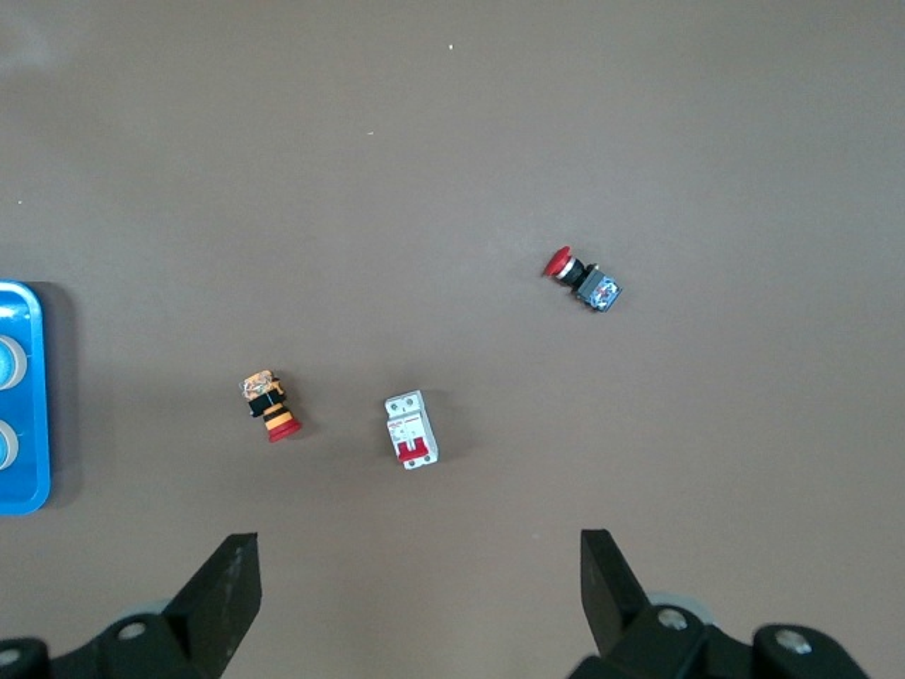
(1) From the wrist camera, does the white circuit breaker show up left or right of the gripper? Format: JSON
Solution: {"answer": "left"}
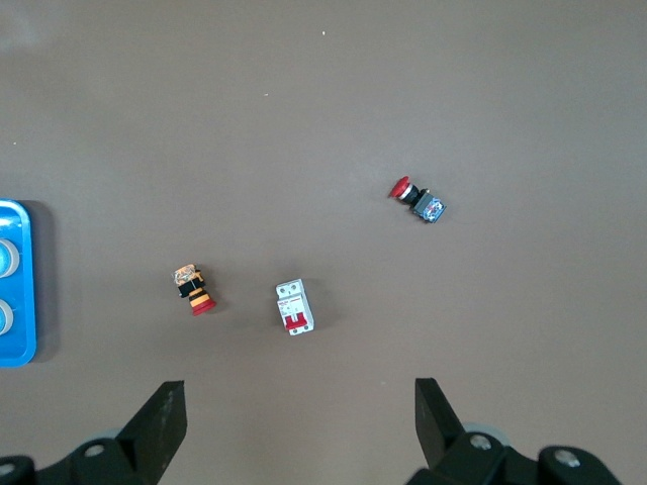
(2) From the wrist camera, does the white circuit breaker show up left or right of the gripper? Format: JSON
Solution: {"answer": "left"}
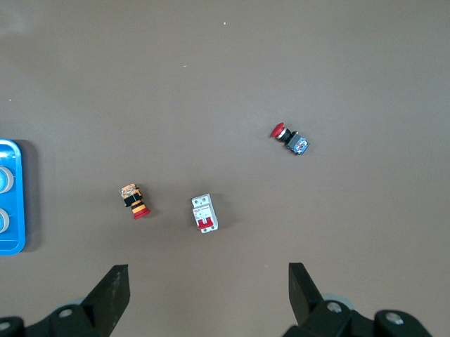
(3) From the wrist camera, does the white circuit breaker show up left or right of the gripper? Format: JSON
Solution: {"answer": "left"}
